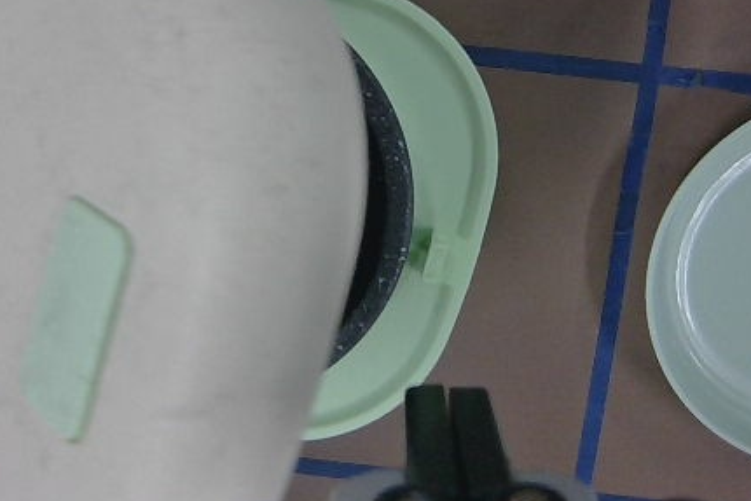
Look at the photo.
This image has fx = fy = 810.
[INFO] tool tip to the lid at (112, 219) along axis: 1.8 centimetres
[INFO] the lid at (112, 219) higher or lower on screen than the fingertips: higher
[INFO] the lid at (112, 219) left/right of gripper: left
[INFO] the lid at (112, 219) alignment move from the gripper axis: 7.1 centimetres to the left, then 4.1 centimetres up
